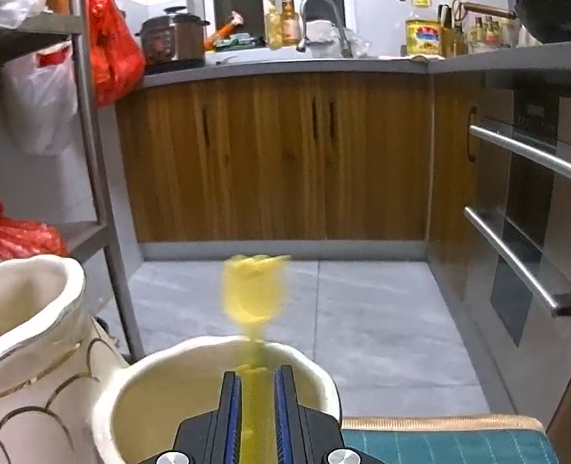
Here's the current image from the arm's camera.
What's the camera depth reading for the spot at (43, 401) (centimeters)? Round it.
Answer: ~10 cm
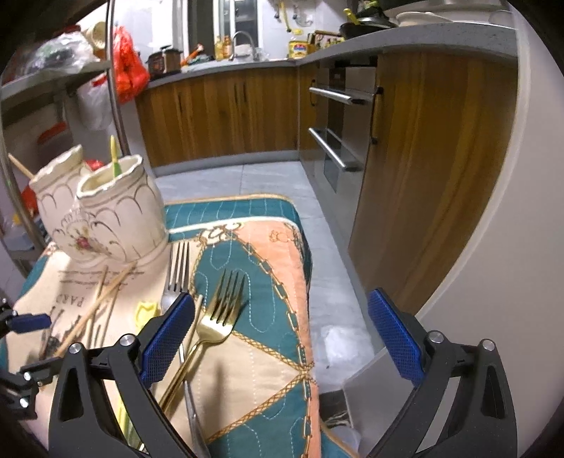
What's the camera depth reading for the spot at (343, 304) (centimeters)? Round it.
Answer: ~73 cm
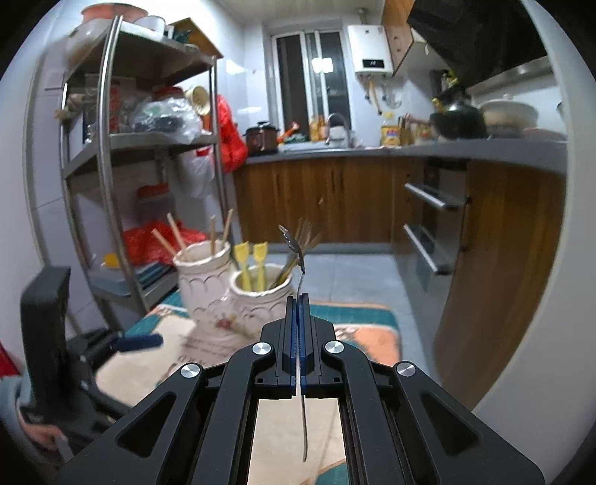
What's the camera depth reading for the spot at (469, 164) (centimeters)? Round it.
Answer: ~43 cm
